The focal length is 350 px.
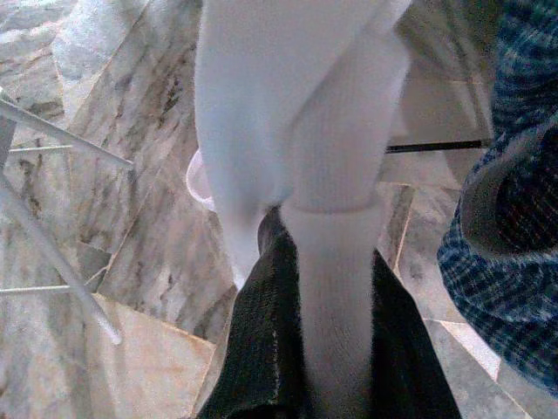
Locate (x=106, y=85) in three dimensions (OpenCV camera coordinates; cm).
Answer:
(-46.4, -32.2, 94.5)

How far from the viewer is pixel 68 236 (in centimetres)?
81.8

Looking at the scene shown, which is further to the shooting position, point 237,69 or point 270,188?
point 270,188

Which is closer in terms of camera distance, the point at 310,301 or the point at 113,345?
the point at 310,301

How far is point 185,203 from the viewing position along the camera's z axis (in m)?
0.830

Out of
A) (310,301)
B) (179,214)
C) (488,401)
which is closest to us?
(310,301)

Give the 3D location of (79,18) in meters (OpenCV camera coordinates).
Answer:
(-0.581, -0.545, 1.025)

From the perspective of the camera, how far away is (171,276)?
30.87 inches

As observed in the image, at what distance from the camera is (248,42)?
2.52 inches

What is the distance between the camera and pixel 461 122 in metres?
0.822

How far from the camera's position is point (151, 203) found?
836 millimetres

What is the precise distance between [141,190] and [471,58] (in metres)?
0.872

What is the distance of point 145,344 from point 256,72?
0.800 m

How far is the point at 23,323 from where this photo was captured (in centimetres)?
77.2

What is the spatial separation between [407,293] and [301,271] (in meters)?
0.023

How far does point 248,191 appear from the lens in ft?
0.327

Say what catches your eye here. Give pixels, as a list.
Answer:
- white cloth (288,105)

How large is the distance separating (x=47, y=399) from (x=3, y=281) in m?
0.280
